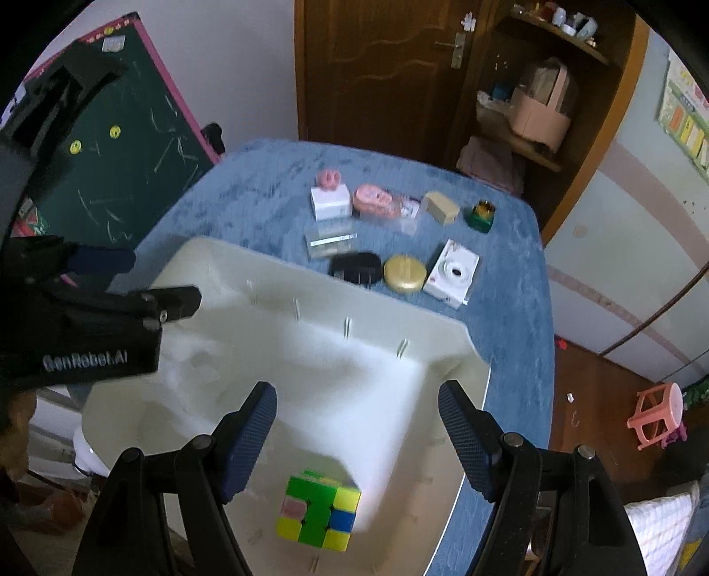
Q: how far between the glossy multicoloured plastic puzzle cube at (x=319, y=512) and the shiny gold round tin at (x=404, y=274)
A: Looks like 262 mm.
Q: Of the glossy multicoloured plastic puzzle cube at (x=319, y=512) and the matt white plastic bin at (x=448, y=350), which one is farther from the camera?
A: The more distant is the matt white plastic bin.
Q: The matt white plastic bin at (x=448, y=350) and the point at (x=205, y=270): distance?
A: Roughly 272 mm.
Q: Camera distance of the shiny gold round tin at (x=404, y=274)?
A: That's 318 mm.
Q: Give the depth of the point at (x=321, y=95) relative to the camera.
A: Approximately 1093 mm.
